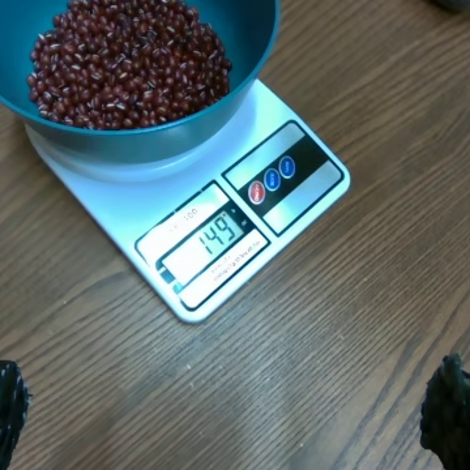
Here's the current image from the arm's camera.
Input: Is it a move to the right to line the TCP up with the white scale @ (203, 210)? (Y/N)
Output: N
Input: State the distance between the gripper fingertips and the display @ (218, 234). In centimeters, please. A rough figure will do.
Output: 18
Input: How far ahead, along the approach direction, is the white scale from the gripper fingers in centimeters? A rough figure will do.
Output: 18
